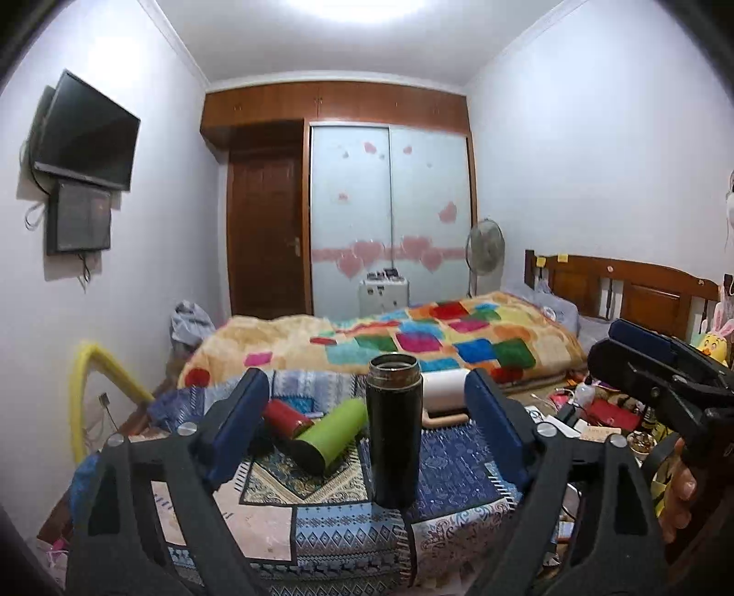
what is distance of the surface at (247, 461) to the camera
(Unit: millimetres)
378 millimetres
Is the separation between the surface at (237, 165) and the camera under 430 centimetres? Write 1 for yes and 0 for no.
1
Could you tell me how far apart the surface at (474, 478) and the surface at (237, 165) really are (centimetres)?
331.3 centimetres
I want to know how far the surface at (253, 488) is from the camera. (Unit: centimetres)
32.0 centimetres
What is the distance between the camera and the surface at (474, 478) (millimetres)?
333 millimetres
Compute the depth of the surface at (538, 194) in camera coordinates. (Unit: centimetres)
157.9 centimetres
